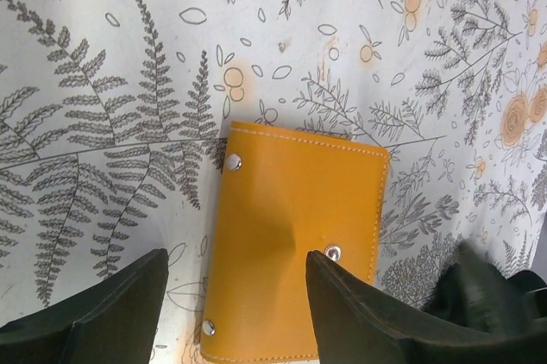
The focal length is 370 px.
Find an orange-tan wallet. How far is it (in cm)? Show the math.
Location: (301, 196)
Edge pixels: (280, 361), (310, 133)
Span in pixels = √((310 - 280)² + (361 - 133)²) = 230 px
Real span ≈ 10.5 cm
Depth = focal length × real span / span in pixels = 370 × 10.5 / 230 = 16.9 cm
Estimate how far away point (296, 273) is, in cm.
16.5
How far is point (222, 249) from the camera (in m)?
0.154
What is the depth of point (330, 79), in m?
0.176
